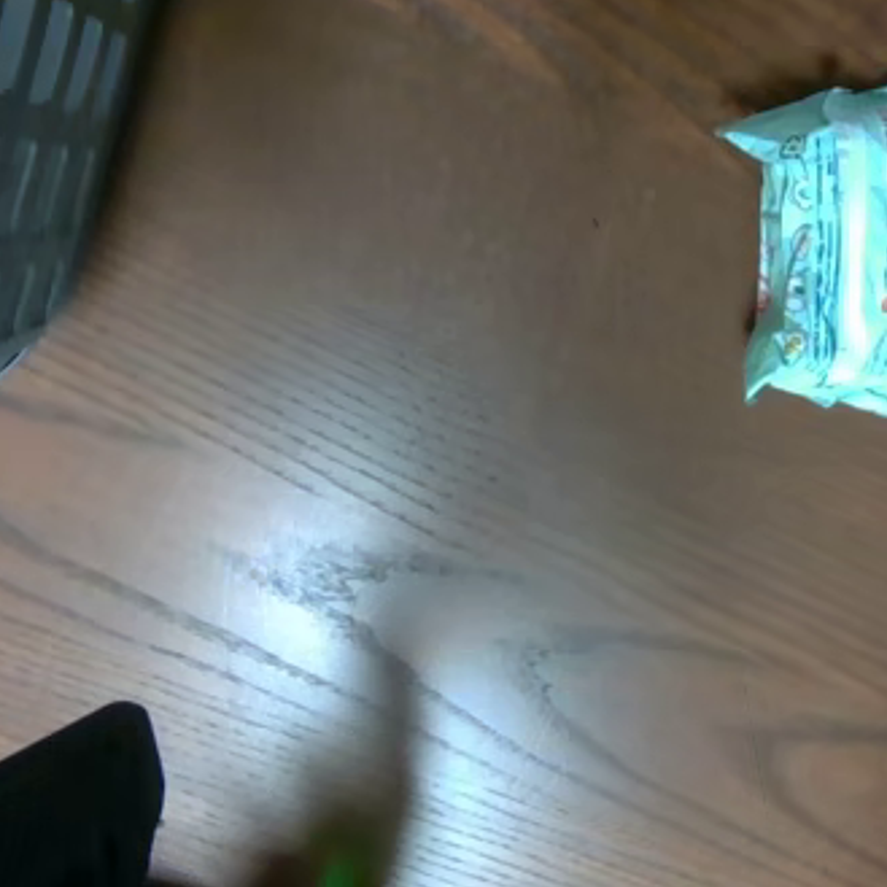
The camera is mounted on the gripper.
1. how far left or right do the fingers have to go to be in line with the teal packet at 842,144
right by 9.2 cm
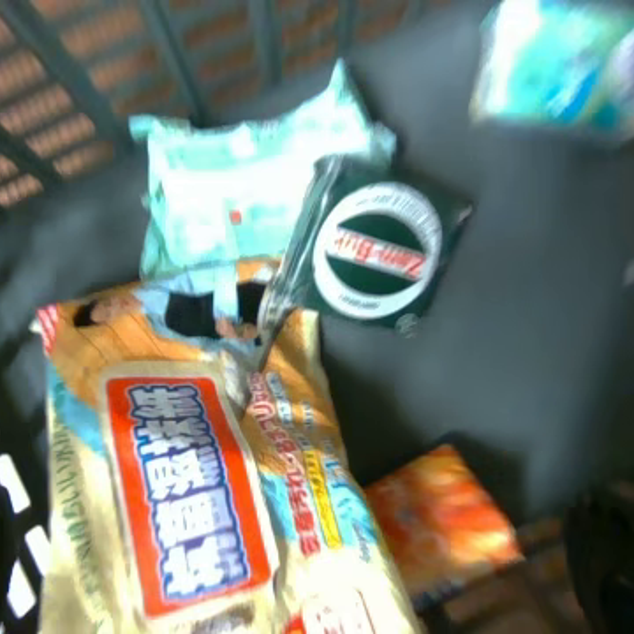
2. how far left or right do the fingers have to go to be in line with the pale green packet at 229,173
left by 2.3 cm
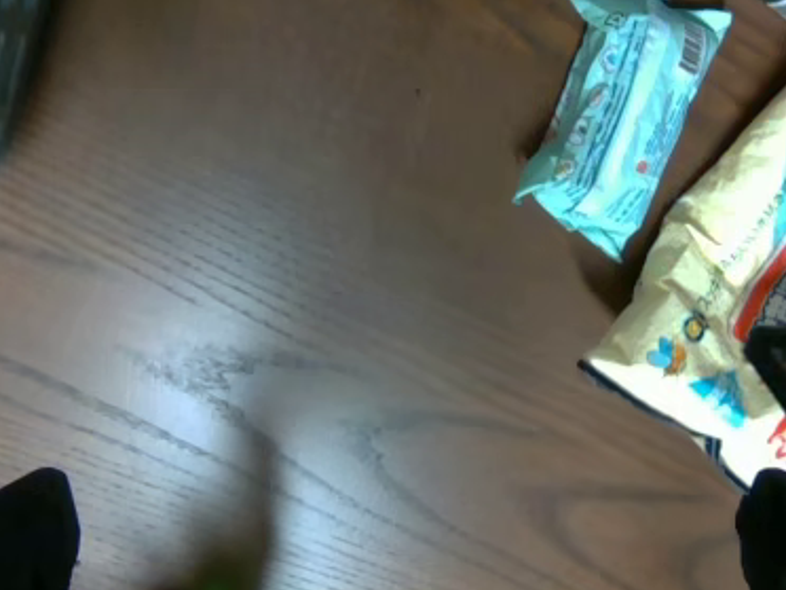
3. how far left or right do the fingers have to go to be in line with the teal packet at 647,47
right by 10.8 cm
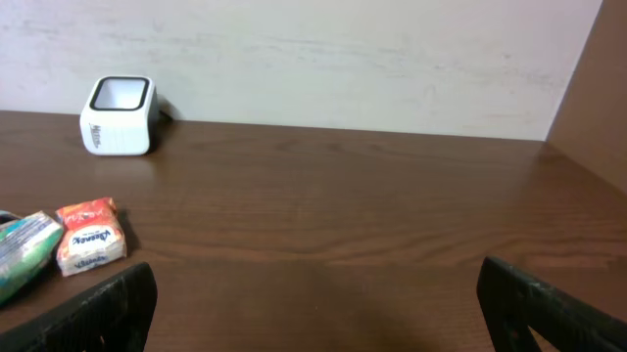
4. how far left or right do the fingers have to go to be in line with the teal packet at 31,234
left by 23.0 cm
